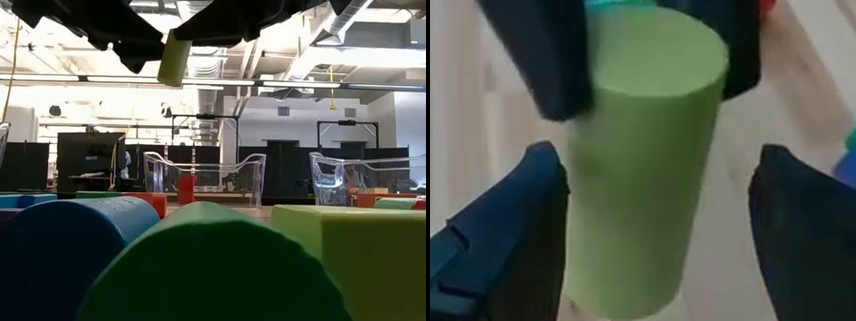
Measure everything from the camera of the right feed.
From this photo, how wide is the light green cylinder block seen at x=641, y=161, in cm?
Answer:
2.5 centimetres
